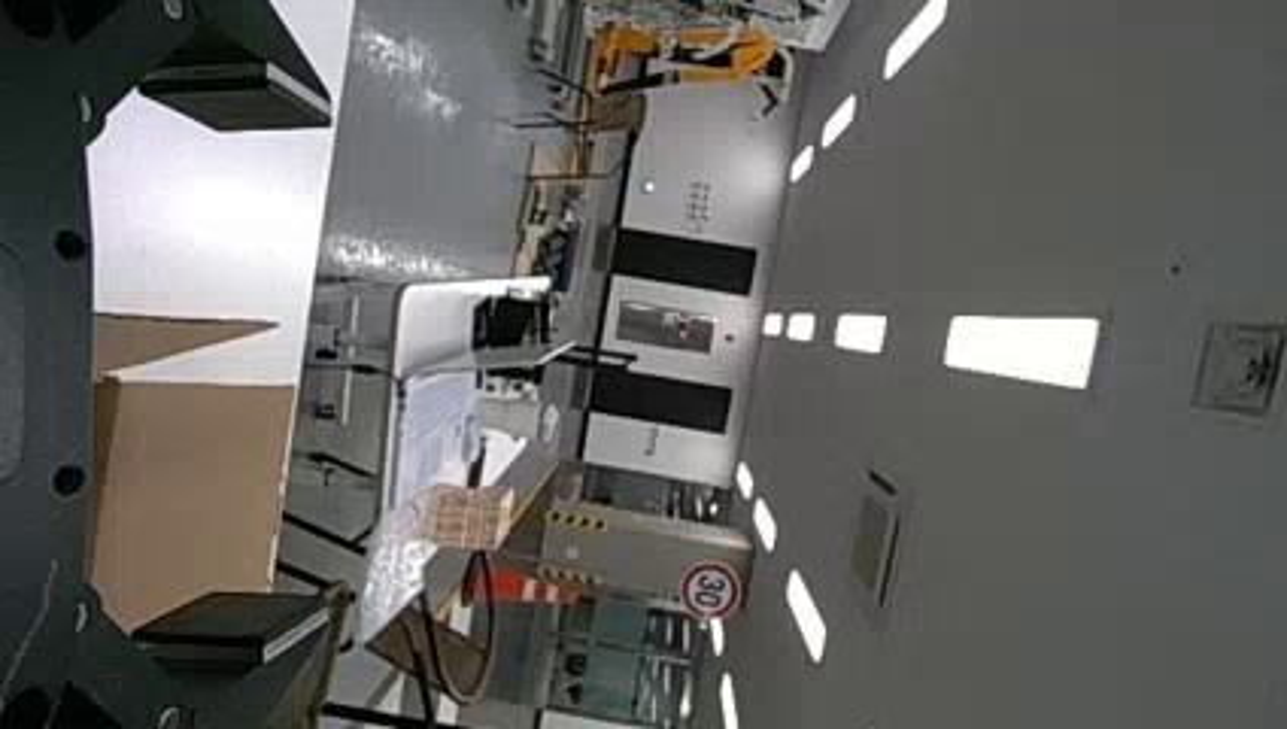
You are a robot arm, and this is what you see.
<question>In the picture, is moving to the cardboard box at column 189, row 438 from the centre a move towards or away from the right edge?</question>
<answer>away from</answer>
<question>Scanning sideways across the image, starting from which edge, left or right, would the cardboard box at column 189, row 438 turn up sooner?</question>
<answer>left</answer>
